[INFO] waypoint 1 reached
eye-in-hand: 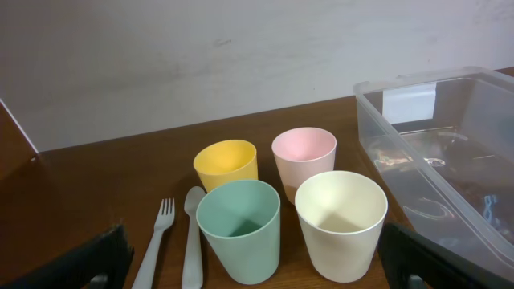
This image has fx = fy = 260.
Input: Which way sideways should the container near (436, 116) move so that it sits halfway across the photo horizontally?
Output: left
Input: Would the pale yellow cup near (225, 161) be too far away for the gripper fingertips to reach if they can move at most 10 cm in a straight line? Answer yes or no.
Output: yes
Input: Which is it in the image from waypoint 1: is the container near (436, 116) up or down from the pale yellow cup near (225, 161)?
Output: up
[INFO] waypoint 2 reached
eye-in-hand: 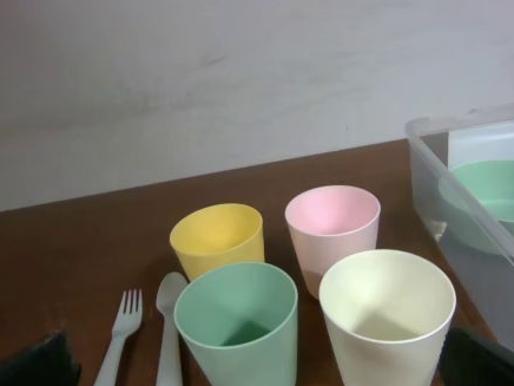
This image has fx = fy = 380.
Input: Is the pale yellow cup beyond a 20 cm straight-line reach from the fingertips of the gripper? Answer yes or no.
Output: yes
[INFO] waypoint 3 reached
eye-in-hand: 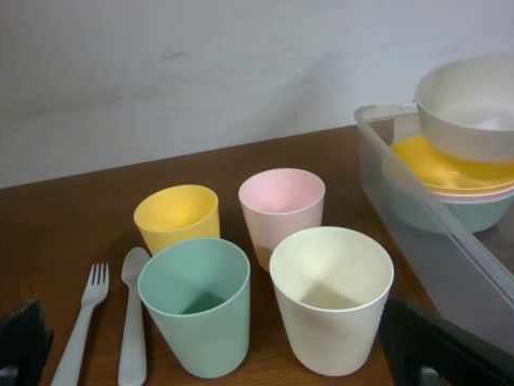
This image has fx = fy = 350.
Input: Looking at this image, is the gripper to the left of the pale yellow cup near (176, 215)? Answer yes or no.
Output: no
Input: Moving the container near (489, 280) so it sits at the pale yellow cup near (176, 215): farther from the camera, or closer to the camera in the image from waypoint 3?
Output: farther
